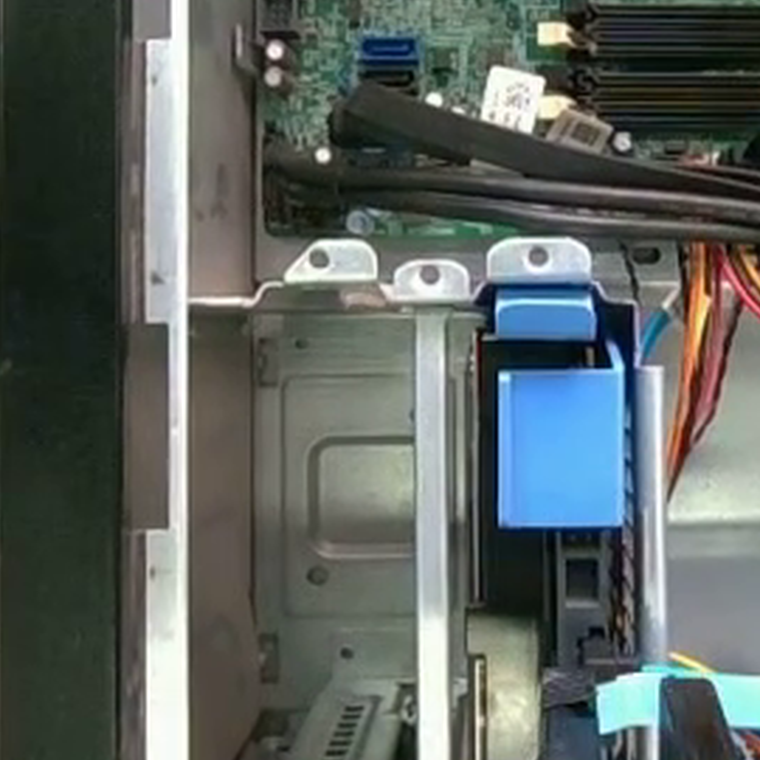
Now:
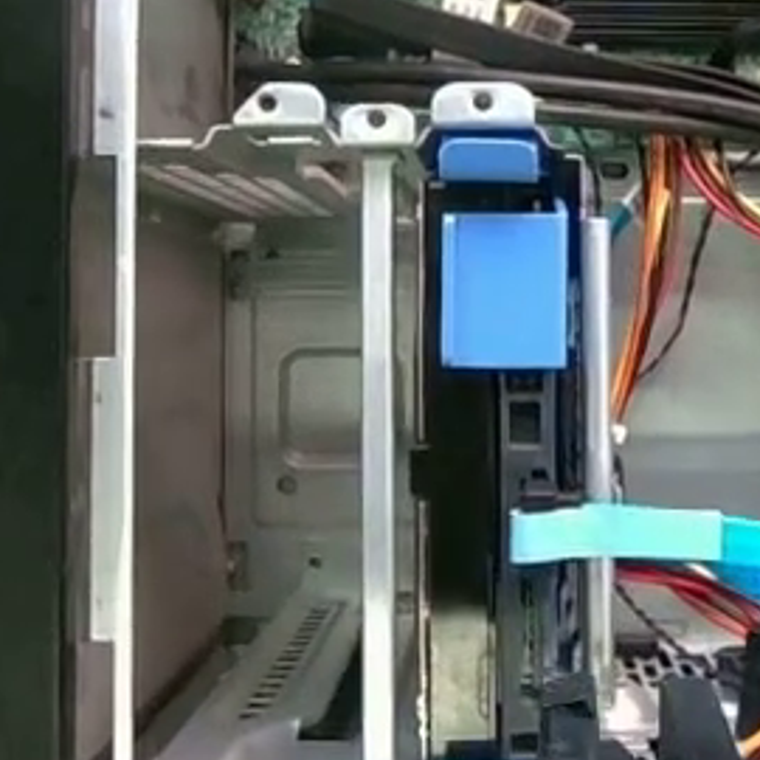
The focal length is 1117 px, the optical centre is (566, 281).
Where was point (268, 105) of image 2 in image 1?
[320, 262]
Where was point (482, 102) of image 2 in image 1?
[537, 258]
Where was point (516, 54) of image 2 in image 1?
[556, 165]
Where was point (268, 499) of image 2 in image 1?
[298, 590]
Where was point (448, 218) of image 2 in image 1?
[504, 376]
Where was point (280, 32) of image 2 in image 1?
[308, 120]
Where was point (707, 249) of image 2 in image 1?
[741, 331]
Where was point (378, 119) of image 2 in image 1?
[432, 275]
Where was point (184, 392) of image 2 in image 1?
[217, 496]
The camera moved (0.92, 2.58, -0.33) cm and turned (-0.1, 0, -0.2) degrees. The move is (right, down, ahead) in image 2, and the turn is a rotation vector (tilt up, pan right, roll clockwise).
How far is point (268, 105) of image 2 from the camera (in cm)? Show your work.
Same point in image 1: (320, 262)
Lens distortion: small
With the camera's turn undone = (320, 262) rotated by (0.1, 0, 0.2) degrees = (320, 259)
Disparity in y = 259 − 105 = 154 px
Pixels from centre = 259 − 281 = -22 px
Depth = (focal length × move down − pixels from centre × move ahead) ÷ disparity = (1117 × 2.58 − (-22) × (-0.33)) ÷ 154 = (2881.86 − 7.26) ÷ 154 = 2874.6 ÷ 154 = 18.7 cm
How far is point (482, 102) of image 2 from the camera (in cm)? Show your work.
Same point in image 1: (537, 258)
Lens distortion: small
With the camera's turn undone = (537, 258) rotated by (0.1, 0, 0.2) degrees = (537, 256)
Disparity in y = 256 − 102 = 154 px
Pixels from centre = 256 − 281 = -25 px
Depth = (focal length × move down − pixels from centre × move ahead) ÷ disparity = (1117 × 2.58 − (-25) × (-0.33)) ÷ 154 = (2881.86 − 8.25) ÷ 154 = 2873.61 ÷ 154 = 18.7 cm
